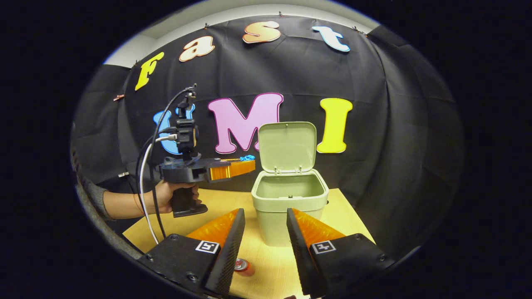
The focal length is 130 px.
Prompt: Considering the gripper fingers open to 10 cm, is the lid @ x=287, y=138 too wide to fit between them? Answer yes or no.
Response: yes

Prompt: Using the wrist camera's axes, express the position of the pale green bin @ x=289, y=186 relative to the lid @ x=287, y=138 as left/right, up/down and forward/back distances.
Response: right by 2.0 cm; down by 19.9 cm; forward by 7.1 cm

